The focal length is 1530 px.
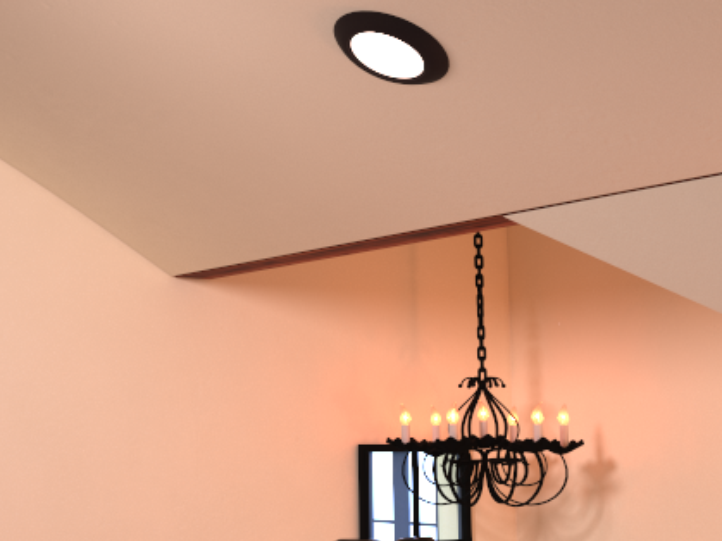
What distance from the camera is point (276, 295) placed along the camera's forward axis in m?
4.85

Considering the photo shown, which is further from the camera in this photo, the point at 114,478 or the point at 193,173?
the point at 114,478

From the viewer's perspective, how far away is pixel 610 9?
2.62m

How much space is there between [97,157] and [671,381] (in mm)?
1921

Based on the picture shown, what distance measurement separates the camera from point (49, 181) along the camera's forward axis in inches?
172

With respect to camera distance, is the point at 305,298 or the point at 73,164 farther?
the point at 305,298

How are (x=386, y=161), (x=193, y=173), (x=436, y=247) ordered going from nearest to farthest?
(x=386, y=161) → (x=193, y=173) → (x=436, y=247)

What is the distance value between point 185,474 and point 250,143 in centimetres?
136

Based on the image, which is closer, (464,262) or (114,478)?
(114,478)

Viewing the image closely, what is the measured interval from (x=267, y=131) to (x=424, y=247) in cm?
177

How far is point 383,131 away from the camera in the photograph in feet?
10.8

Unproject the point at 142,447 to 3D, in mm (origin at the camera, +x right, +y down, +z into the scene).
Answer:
(-649, 523, 4514)

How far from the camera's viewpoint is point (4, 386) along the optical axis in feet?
14.0

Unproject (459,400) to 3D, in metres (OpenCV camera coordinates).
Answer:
(0.33, 0.44, 5.24)

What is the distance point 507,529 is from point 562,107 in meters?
2.65

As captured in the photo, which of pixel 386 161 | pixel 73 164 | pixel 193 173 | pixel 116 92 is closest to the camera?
pixel 386 161

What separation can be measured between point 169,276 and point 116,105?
1.01m

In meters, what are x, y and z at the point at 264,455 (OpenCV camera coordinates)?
(-0.30, 0.57, 4.76)

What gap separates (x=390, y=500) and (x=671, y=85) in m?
2.56

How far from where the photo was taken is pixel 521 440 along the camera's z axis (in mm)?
4968

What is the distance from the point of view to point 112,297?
4.51 meters

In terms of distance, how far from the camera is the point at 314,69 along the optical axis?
318 centimetres

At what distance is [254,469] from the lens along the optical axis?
4734mm
